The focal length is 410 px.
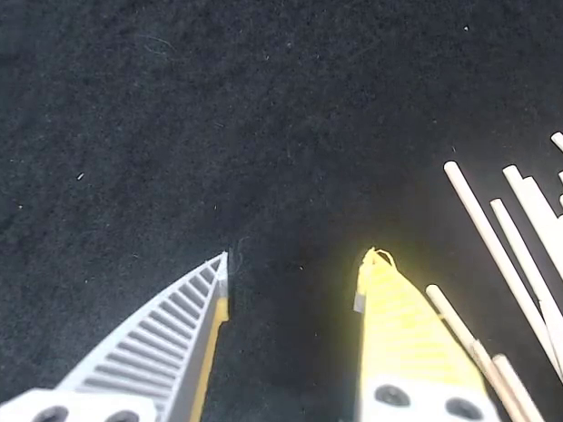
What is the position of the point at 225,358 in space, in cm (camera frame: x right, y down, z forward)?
(-2.3, 6.1, 17.1)

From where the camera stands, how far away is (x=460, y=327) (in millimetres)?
185

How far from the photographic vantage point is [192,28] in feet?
0.585

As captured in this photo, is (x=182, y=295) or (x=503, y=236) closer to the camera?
(x=182, y=295)

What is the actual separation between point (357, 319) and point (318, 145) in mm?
77

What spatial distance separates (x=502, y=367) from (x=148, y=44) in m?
0.209

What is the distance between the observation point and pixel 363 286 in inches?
4.78

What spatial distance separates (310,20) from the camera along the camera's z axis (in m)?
0.185

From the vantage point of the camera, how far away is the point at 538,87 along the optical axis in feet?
0.654

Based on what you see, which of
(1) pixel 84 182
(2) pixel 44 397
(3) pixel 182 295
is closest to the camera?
(2) pixel 44 397

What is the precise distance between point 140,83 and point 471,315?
177 millimetres

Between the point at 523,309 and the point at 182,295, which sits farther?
the point at 523,309

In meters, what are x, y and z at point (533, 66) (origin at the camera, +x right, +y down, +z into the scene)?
(0.121, -0.069, 0.200)

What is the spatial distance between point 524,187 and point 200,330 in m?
0.169

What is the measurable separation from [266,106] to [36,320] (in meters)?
0.128

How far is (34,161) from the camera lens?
167mm

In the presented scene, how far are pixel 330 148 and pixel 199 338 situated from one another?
0.114m

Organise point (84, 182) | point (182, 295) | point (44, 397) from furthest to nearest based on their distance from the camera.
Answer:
1. point (84, 182)
2. point (182, 295)
3. point (44, 397)

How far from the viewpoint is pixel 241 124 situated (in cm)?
17.8

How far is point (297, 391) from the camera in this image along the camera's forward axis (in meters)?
0.174

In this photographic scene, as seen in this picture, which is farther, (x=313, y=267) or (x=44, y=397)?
(x=313, y=267)

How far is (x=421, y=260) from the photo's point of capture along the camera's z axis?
7.29 inches

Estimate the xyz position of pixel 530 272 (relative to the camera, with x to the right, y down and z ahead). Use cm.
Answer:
(11.3, 2.8, 19.0)
